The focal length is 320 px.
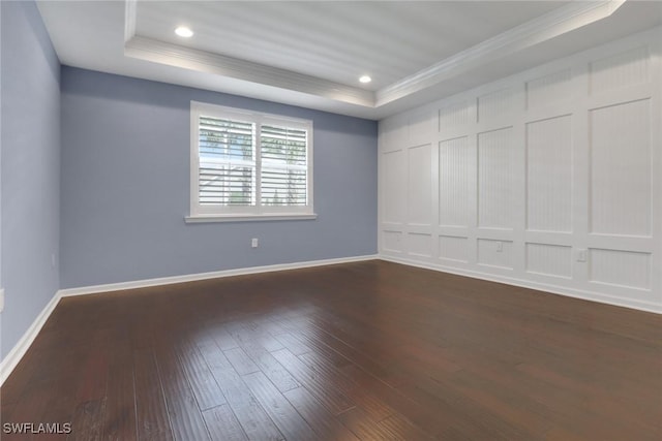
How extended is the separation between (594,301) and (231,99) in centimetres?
477

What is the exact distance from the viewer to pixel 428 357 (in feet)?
6.47

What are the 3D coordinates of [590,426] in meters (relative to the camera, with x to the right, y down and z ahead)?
(1.08, 0.86, 1.34)

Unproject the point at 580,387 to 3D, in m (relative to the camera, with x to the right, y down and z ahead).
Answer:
(1.26, 0.85, 1.63)

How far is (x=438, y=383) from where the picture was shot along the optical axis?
66.0 inches

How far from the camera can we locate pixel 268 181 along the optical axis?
4.70 m

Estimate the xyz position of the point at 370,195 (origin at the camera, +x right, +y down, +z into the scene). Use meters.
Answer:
(0.72, -0.45, 5.80)

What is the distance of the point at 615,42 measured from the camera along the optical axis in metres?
3.01

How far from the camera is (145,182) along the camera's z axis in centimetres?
381

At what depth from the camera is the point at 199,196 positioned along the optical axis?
417 cm

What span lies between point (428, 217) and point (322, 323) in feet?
9.78

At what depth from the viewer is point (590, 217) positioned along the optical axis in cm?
322

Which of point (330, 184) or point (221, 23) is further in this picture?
point (330, 184)

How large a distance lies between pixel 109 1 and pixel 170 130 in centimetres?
172

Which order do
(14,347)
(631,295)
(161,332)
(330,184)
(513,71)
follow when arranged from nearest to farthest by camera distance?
(14,347)
(161,332)
(631,295)
(513,71)
(330,184)

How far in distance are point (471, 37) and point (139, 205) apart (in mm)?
4109

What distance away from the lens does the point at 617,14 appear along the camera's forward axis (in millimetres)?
2619

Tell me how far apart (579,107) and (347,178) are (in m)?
3.19

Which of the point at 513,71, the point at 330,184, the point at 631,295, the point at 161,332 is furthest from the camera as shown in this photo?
the point at 330,184

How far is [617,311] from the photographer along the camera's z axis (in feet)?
9.34

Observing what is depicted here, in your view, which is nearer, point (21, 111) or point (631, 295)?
point (21, 111)

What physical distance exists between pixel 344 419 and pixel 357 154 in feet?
15.4
